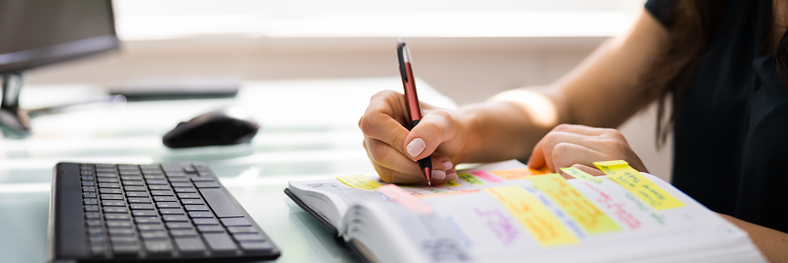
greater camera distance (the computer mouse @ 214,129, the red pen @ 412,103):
The computer mouse.
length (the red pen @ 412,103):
0.140 m.
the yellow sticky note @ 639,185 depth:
0.502 m.
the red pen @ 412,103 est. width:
0.011 m.
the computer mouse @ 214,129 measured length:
0.117 m.
